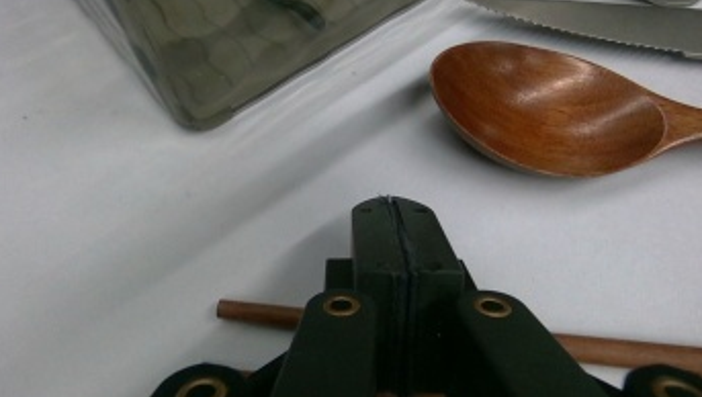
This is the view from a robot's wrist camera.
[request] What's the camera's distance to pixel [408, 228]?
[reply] Approximately 89mm
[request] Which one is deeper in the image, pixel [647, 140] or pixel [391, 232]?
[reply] Pixel [647, 140]
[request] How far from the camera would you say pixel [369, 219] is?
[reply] Approximately 92mm
